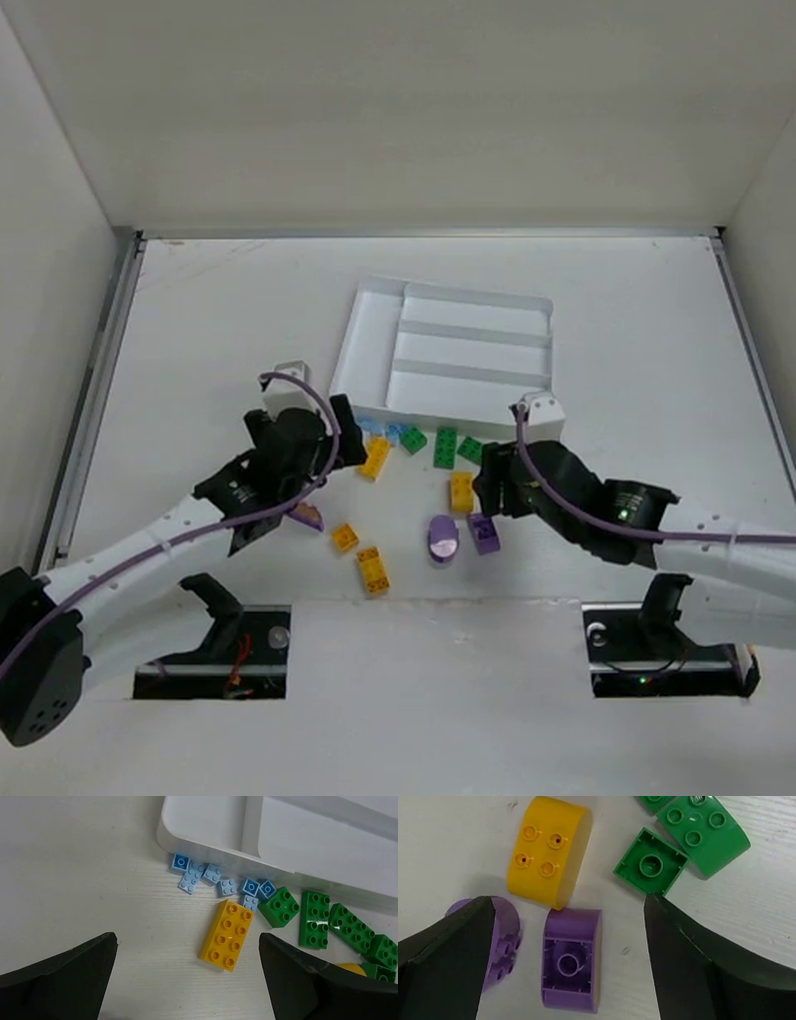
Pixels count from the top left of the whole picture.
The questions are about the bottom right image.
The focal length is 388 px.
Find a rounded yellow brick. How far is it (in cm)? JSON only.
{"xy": [549, 851], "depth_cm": 21.4}
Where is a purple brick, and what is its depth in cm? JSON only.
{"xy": [572, 959], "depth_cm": 22.7}
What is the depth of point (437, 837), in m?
0.273
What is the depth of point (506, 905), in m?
0.251
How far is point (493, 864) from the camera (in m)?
0.262
